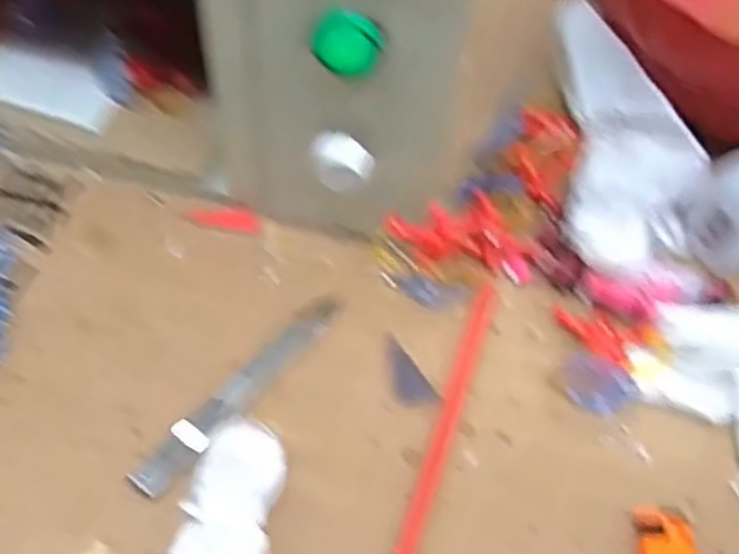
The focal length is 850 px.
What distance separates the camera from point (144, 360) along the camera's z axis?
0.41 meters

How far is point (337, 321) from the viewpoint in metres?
0.43

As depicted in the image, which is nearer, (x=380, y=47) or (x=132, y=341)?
(x=380, y=47)

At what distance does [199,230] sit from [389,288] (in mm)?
107

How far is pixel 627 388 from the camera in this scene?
414 millimetres

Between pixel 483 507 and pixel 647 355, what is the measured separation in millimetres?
117

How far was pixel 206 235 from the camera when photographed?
1.493ft

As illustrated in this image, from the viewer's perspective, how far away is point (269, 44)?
0.36m

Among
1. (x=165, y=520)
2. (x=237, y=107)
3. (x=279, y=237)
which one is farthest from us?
(x=279, y=237)

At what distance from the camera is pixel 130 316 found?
0.42 m

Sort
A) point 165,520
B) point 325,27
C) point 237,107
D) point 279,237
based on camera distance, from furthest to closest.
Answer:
point 279,237, point 237,107, point 165,520, point 325,27

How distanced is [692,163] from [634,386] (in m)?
0.12

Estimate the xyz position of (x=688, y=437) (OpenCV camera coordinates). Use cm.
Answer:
(15.2, 7.7, 40.9)

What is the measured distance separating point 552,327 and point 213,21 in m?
0.22

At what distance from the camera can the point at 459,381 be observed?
1.384 feet

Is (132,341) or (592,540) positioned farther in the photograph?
(132,341)

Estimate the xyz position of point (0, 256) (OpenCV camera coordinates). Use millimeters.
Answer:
(-199, -11, 451)

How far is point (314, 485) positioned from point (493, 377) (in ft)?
0.34

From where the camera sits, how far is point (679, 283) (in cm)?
43.2

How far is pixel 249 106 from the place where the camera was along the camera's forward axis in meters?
0.40

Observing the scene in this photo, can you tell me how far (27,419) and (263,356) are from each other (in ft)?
0.38

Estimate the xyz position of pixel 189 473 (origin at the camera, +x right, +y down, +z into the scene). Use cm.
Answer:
(-8.2, 8.9, 38.1)

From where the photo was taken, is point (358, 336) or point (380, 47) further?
point (358, 336)
